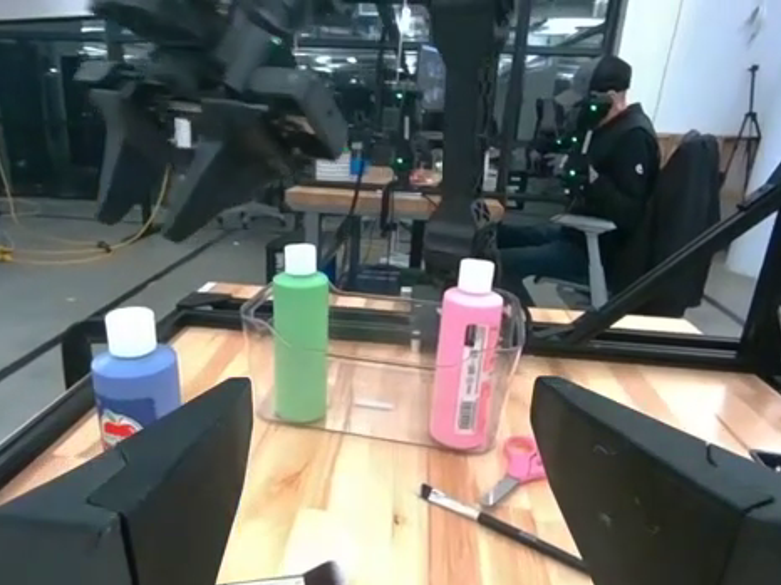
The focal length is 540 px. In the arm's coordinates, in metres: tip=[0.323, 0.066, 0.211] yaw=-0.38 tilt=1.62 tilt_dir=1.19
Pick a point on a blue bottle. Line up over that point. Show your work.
Blue bottle: pixel (134, 383)
Where the gripper would land: below the picture
Offset right in the picture ≈ -0.134 m
Offset up in the picture ≈ 0.184 m
Picture right, in the arm's axes = (cos(yaw), sin(yaw)) = (cos(-0.38), sin(-0.38)) = (0.929, -0.371)
Picture up, in the arm's axes = (-sin(yaw), cos(yaw)) = (0.371, 0.929)
Move = offset right * picture right + offset up * picture up = -0.134 * (0.929, -0.371) + 0.184 * (0.371, 0.929) = (-0.056, 0.221) m
Goal = tip + move = (0.323, 0.066) + (-0.056, 0.221) = (0.267, 0.287) m
Length of the move = sqrt((-0.056)^2 + 0.221^2) = 0.228 m
Lined up already (within 0.02 m)? 0.228 >= 0.02, so no
